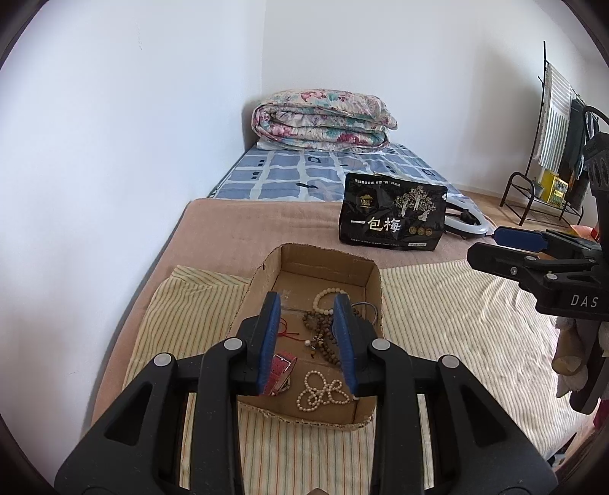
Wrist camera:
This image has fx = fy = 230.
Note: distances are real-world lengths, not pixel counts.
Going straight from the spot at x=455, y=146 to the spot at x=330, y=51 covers 1.22 meters.
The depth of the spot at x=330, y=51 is 1.18 meters.
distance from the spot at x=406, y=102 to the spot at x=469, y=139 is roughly 0.67 meters
